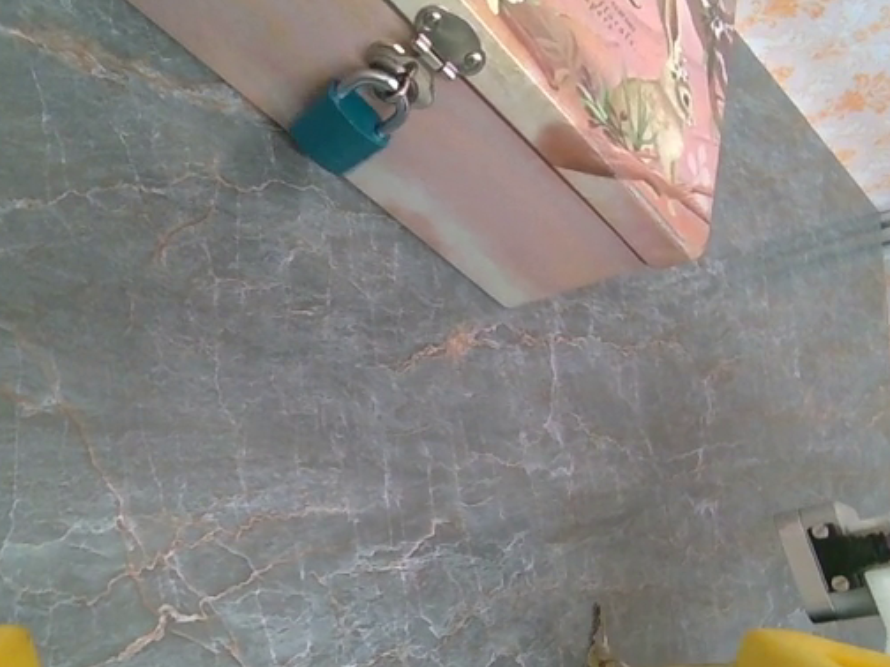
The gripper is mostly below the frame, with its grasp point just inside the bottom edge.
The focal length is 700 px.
Distance from the end of the fingers to the teal padlock at 343,126, please. Report lengths in centimetres. Tell me briefly.
About 17.0 centimeters from the teal padlock at 343,126.

fingers to the pink tin at 595,138 how far
Report lengths in centimetres. Tell me briefly.
I estimate 17.3 centimeters.

